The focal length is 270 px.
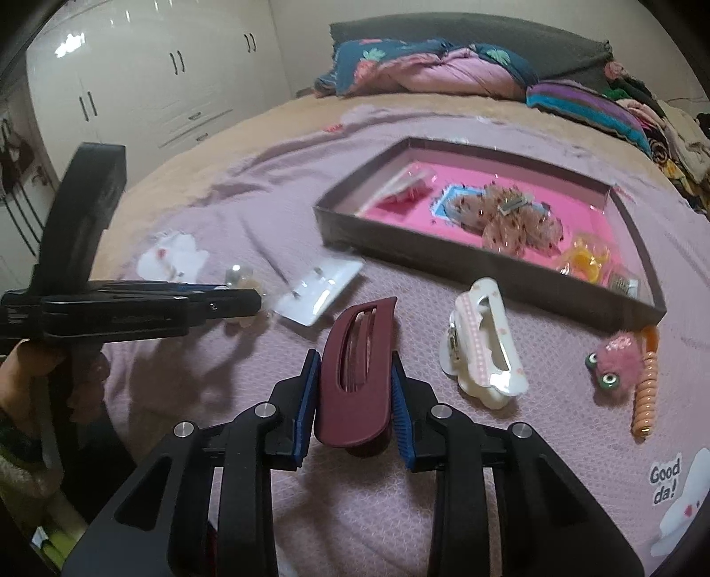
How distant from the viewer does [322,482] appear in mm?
113

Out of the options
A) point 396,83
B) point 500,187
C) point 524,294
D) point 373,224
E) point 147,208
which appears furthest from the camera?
point 396,83

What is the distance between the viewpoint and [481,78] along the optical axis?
2.717 ft

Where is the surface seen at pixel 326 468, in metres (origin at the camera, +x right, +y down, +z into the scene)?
(-0.013, 0.091, 0.118)

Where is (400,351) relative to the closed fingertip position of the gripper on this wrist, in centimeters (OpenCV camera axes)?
(2.8, 0.0, 3.2)

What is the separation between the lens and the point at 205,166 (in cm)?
60.5

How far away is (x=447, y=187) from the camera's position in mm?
290

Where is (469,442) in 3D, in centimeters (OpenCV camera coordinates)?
(3.1, 4.1, 6.0)

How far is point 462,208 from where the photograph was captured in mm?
226

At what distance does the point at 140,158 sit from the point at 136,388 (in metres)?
2.093

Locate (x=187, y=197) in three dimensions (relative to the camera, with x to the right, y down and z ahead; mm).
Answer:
(-327, -187, 446)

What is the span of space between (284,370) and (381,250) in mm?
115

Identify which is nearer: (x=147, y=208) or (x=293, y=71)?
(x=147, y=208)

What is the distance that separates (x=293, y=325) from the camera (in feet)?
0.619

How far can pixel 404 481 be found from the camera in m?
0.109

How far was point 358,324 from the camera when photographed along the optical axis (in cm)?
13.0

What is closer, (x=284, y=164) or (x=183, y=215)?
(x=183, y=215)

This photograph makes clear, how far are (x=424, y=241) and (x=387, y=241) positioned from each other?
3.0cm

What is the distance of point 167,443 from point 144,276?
11.97 inches

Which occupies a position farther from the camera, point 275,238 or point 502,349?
point 275,238

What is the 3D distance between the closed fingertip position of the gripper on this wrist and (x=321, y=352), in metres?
0.045

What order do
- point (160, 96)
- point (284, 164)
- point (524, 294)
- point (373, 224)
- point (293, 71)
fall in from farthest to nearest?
point (293, 71)
point (160, 96)
point (284, 164)
point (373, 224)
point (524, 294)

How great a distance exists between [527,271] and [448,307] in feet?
0.196

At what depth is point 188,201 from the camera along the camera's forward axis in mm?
419

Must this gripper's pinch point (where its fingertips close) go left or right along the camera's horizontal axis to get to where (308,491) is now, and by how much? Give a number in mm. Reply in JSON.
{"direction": "left", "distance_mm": 24}

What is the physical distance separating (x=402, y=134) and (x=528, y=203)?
32.0cm

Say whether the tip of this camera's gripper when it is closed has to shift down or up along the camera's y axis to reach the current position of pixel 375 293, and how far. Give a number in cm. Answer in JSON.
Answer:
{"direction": "up", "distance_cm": 3.5}
